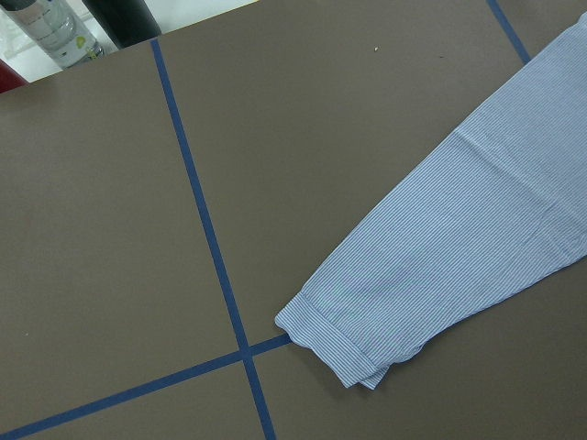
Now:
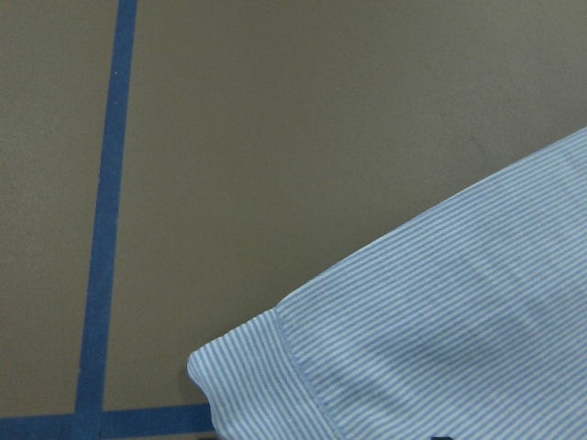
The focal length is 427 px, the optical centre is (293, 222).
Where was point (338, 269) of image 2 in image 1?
[322, 267]
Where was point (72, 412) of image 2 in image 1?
[238, 349]
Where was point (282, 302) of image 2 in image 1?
[303, 288]
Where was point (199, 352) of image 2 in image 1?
[277, 316]
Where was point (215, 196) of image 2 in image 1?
[263, 250]
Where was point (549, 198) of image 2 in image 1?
[411, 203]
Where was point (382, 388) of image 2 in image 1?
[350, 309]
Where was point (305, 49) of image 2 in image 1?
[280, 163]
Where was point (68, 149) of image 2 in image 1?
[196, 249]
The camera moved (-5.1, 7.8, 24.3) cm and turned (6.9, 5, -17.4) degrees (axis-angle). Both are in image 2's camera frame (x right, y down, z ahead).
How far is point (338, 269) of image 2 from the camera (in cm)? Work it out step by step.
Match in image 1: (322, 267)
Lens distortion: small
Corrected for the turn = (322, 267) rotated by (-6.9, -5, 17.4) degrees = (262, 320)
Shift in x = 262 - 338 = -76 px
Pixels from centre = 262 - 293 = -31 px
Depth = (focal length * move right - pixels from centre * move ahead) / shift = (427 * (-5.1) - (-31) * 24.3) / (-76) = (-2177.7 - (-753.3)) / (-76) = -1424.4 / (-76) = 18.7 cm
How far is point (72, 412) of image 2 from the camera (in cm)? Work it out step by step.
Match in image 1: (238, 349)
Lens distortion: small
Corrected for the turn = (238, 349) rotated by (-6.9, -5, 17.4) degrees = (151, 380)
Shift in x = 151 - 72 = 79 px
Pixels from centre = 151 - 293 = -142 px
Depth = (focal length * move right - pixels from centre * move ahead) / shift = (427 * (-5.1) - (-142) * 24.3) / 79 = (-2177.7 - (-3450.6)) / 79 = 1272.9 / 79 = 16.1 cm
